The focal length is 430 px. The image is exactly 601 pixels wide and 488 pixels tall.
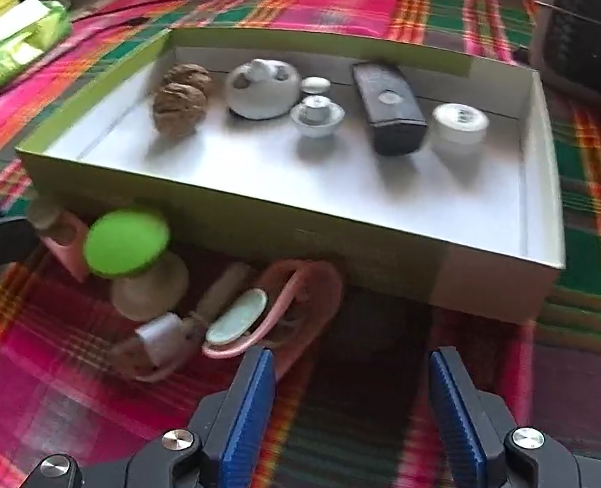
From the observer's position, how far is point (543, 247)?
0.133 meters

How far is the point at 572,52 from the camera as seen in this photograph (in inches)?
8.60

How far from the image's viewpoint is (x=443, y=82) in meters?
0.225

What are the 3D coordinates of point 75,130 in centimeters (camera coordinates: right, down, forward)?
(-12.9, -6.4, 21.3)

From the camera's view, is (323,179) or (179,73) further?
(179,73)

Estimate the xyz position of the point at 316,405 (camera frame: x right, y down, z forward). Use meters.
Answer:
(0.004, 0.052, 0.130)

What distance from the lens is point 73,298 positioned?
163mm

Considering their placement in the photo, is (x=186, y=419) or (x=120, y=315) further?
(x=120, y=315)

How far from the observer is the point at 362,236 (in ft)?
0.433

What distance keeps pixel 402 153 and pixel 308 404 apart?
126 millimetres

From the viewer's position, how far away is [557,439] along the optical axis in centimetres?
11.1

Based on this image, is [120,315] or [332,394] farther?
[120,315]

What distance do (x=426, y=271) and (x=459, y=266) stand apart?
0.44 inches

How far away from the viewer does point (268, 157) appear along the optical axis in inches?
8.23

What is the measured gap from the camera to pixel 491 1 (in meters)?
0.396

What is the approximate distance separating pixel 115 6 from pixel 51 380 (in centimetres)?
50.1

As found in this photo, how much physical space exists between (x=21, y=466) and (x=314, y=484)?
108 mm

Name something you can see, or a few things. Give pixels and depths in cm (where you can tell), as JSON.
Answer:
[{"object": "white USB cable", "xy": [157, 337]}, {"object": "pink clip", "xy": [282, 312], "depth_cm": 14.0}, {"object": "shallow green-sided box", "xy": [282, 229], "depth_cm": 14.3}, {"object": "green disc", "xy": [126, 233], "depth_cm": 14.4}]
